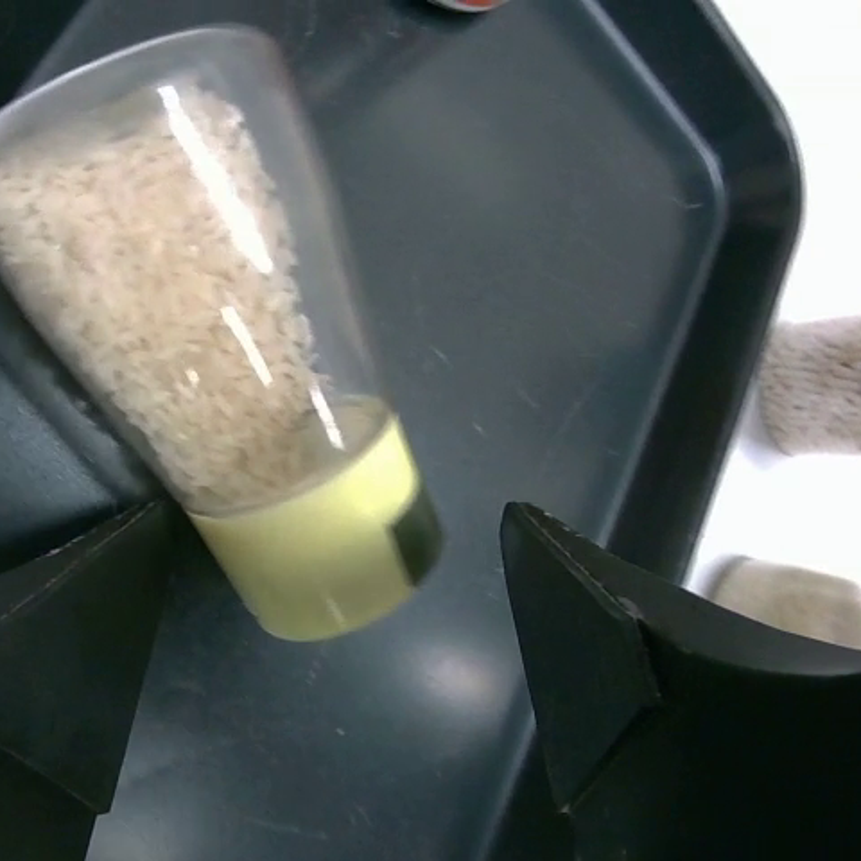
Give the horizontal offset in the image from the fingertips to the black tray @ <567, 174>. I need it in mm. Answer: Right by 75 millimeters
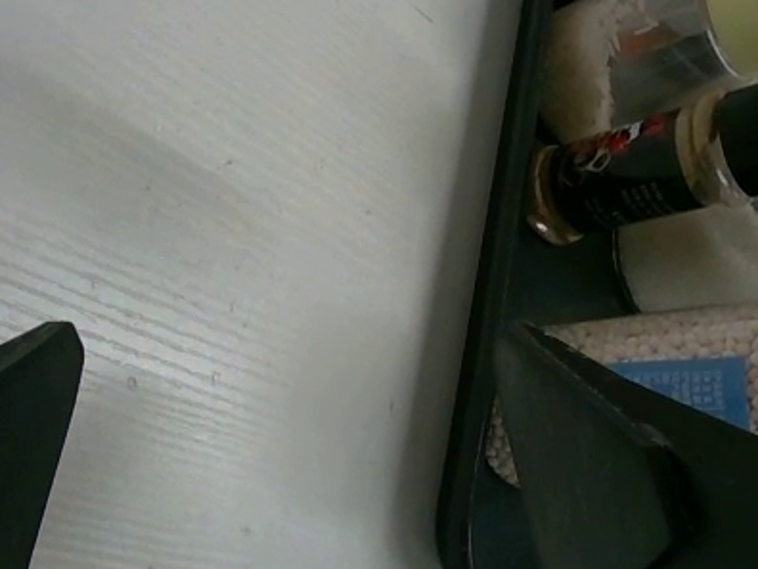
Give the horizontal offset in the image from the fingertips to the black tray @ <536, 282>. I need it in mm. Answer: Right by 97 millimeters
